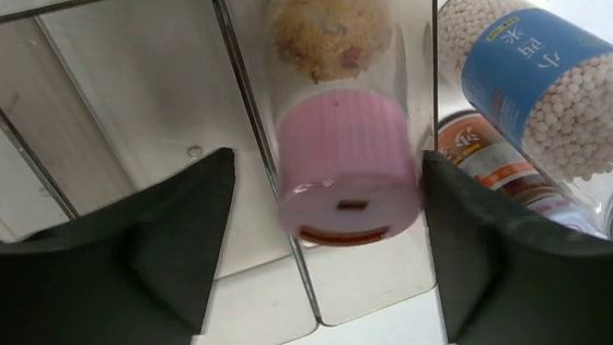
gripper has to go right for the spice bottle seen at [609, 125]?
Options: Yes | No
Yes
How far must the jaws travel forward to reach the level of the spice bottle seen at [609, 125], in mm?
6 mm
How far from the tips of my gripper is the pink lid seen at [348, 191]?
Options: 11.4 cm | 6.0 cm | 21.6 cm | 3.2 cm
3.2 cm
